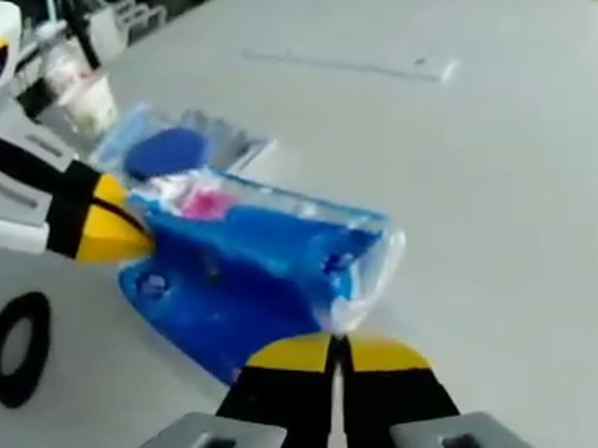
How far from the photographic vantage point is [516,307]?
0.17 metres

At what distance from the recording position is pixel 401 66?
36.5 cm

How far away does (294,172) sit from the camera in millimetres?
289

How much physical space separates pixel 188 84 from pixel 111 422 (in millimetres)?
429

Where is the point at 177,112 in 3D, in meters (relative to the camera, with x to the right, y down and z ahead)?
(-0.144, -0.125, 0.375)

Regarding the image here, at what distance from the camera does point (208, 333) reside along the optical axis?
157mm

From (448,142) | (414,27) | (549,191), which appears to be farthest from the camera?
(414,27)

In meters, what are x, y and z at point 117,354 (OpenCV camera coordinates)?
(-0.128, 0.096, 0.212)

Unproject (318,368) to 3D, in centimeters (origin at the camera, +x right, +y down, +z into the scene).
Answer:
(0.5, 3.9, 8.8)

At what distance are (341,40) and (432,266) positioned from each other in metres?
0.38

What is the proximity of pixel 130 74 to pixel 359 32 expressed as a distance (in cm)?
42.2

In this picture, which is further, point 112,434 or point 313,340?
point 112,434

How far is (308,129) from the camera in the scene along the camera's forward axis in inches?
12.69

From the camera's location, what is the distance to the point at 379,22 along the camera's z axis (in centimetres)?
46.9

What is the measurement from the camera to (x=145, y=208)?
17.6 centimetres

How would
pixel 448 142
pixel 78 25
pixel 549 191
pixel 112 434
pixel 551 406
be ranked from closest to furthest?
pixel 551 406 → pixel 112 434 → pixel 549 191 → pixel 448 142 → pixel 78 25

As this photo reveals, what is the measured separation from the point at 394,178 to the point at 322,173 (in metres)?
0.06

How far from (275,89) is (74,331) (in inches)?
12.96

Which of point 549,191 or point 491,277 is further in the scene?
point 549,191

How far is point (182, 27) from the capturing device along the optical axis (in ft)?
2.30

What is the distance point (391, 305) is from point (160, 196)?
146 millimetres

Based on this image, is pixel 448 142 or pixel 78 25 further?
pixel 78 25

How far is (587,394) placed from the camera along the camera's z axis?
0.13 meters
